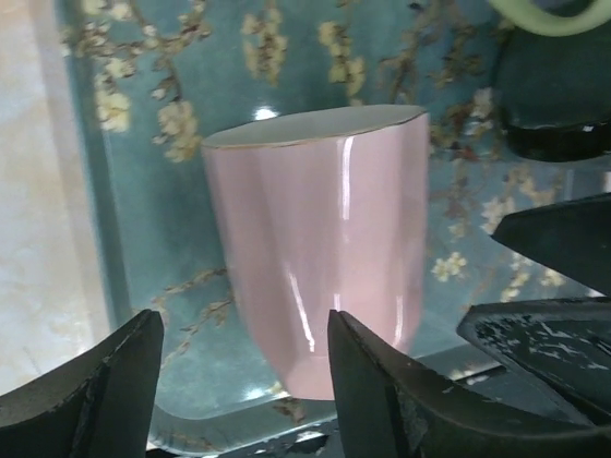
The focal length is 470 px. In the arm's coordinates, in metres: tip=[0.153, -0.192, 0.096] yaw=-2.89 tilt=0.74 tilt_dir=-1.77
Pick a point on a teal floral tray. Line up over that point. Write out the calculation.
Teal floral tray: at (189, 68)
Spot straight below the gripper: (181, 268)
Error right in the image ≈ 0.005 m
Error up in the image ≈ 0.088 m
Image right, in the arm's axes = (cos(yaw), sin(yaw)) = (cos(-2.89), sin(-2.89)) = (-0.969, -0.249)
Image up, in the arm's axes = (-sin(yaw), cos(yaw)) = (0.249, -0.969)
Move = error right * image right + error up * image up = 0.005 * (-0.969, -0.249) + 0.088 * (0.249, -0.969) = (0.017, -0.087) m
New position = tip + move = (0.153, -0.192) + (0.017, -0.087) = (0.170, -0.279) m
Length of the move = sqrt(0.017^2 + (-0.087)^2) = 0.089 m
Lined up before moving (within 0.02 m)? 0.089 >= 0.02, so no
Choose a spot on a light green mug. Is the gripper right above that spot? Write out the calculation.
Light green mug: at (532, 24)
Spot straight below the gripper: (181, 268)
Error right in the image ≈ 0.133 m
Error up in the image ≈ 0.105 m
Image right, in the arm's axes = (cos(yaw), sin(yaw)) = (cos(-2.89), sin(-2.89)) = (-0.969, -0.249)
Image up, in the arm's axes = (-sin(yaw), cos(yaw)) = (0.249, -0.969)
Move = error right * image right + error up * image up = 0.133 * (-0.969, -0.249) + 0.105 * (0.249, -0.969) = (-0.103, -0.135) m
New position = tip + move = (0.153, -0.192) + (-0.103, -0.135) = (0.050, -0.327) m
Length of the move = sqrt((-0.103)^2 + (-0.135)^2) = 0.170 m
Lined up (within 0.02 m)? 0.170 >= 0.02, so no
